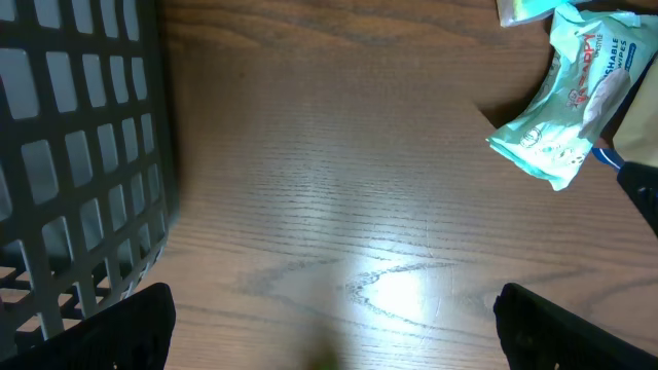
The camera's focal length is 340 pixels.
* **the teal wipes packet seen at <604, 42> left/right from fingers:** Right 16 centimetres
* **the teal wipes packet seen at <604, 42> forward separation from the gripper tips along the tool axis:** 14 centimetres
* **up/down move to align with the teal wipes packet seen at <604, 42> (tool frame):** Up 6 centimetres
